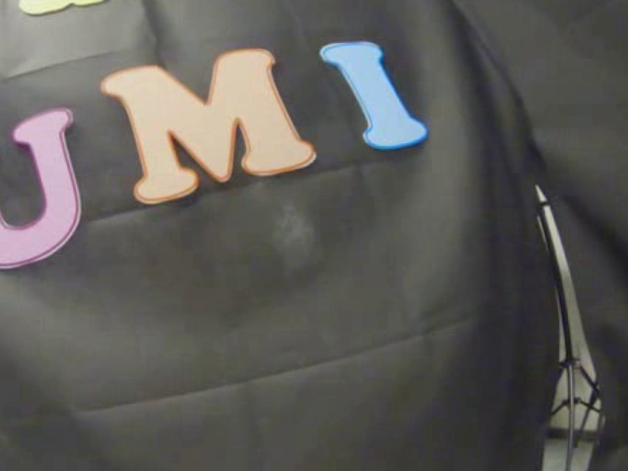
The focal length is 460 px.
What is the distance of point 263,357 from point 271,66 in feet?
1.86

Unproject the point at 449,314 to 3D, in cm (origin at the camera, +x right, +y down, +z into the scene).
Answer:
(24.1, 14.4, 76.3)

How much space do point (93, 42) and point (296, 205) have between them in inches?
19.75

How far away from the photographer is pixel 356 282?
0.73 m

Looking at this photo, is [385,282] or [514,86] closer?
[385,282]

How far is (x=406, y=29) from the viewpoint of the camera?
912 millimetres

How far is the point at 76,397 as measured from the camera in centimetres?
56.1

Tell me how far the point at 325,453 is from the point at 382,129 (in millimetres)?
628

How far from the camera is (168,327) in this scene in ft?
2.05

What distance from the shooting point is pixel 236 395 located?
0.63 meters

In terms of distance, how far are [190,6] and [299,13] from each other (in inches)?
8.45

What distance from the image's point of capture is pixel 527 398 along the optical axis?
0.80 metres

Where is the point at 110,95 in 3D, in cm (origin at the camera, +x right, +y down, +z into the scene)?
(-31.9, -28.0, 68.7)

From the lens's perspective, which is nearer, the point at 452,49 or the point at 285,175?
the point at 285,175

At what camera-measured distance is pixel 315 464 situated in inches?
25.23

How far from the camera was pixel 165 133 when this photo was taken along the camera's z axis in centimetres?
69.1

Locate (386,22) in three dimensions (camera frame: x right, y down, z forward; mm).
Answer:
(197, -529, 901)

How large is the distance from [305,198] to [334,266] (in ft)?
0.43

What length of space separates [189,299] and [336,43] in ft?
2.05

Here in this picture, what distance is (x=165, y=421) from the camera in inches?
23.25
